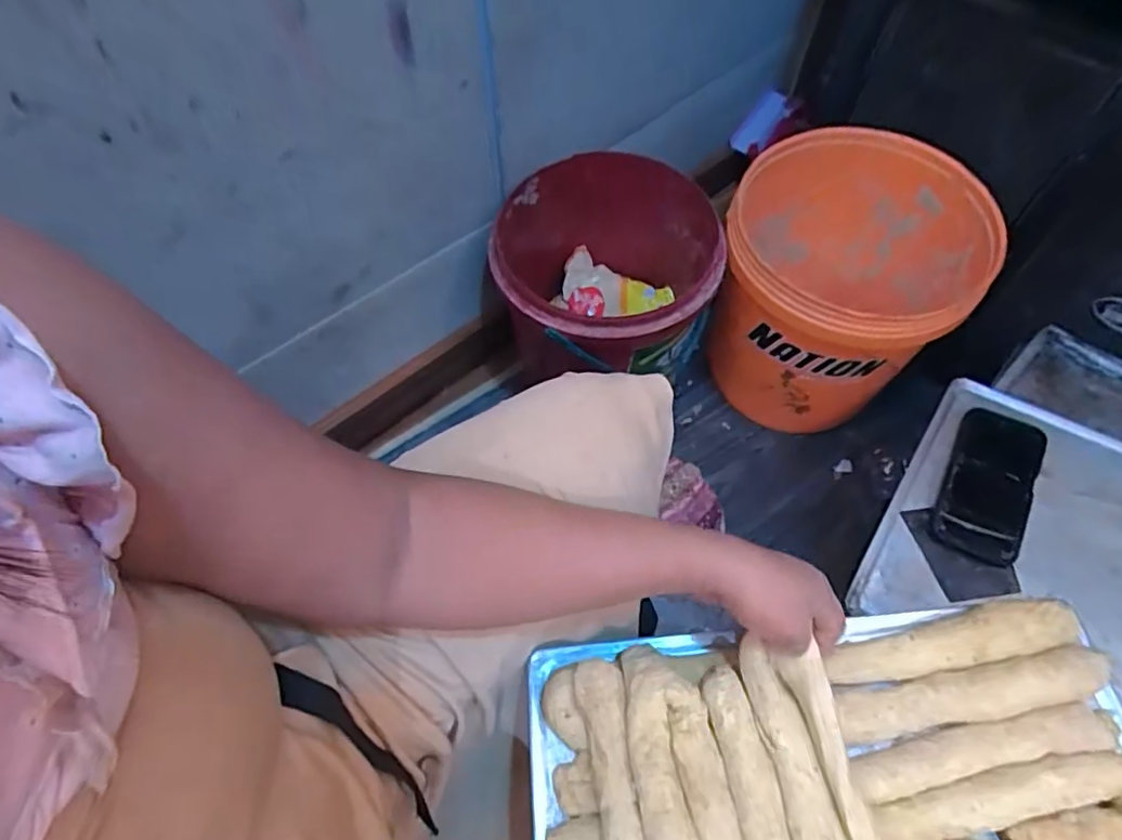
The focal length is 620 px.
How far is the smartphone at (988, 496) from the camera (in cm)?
65.6
